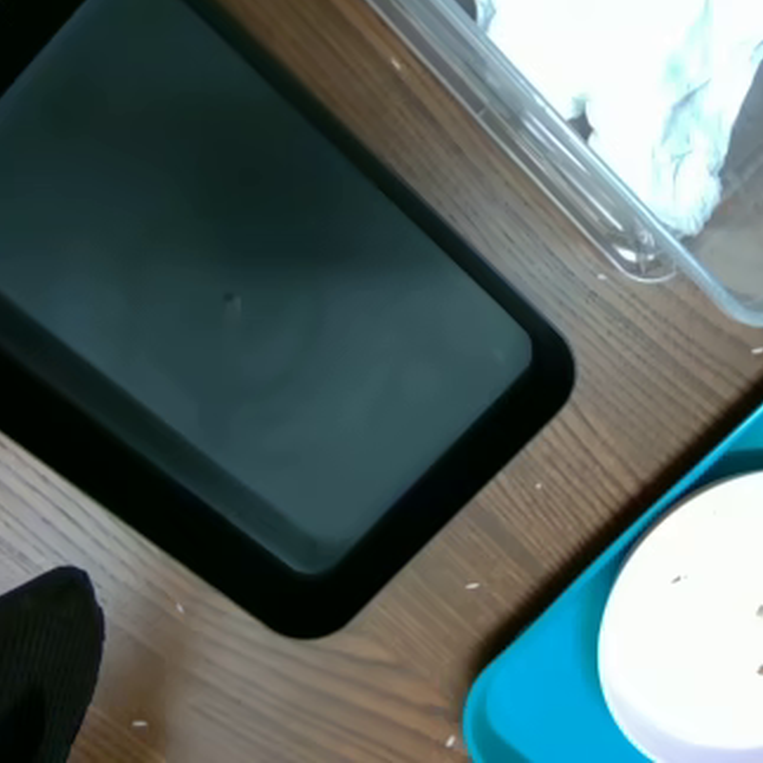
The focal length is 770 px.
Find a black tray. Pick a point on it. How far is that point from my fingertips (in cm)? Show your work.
Where the fingertips would meet: at (465, 612), depth ≈ 9.5 cm
Black tray: at (107, 230), depth ≈ 33.3 cm
Ahead = object depth - fingertip depth = 33.3 - 9.5 = 23.8 cm
Right of the fingertips ≈ -15.9 cm
Down from the fingertips ≈ -8.2 cm
Straight-line distance = √(ahead² + right² + down²) = √(23.8² + (-15.9)² + (-8.2)²) = 29.8 cm
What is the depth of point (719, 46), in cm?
34.2
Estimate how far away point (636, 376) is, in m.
0.39
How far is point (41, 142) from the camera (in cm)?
32.1
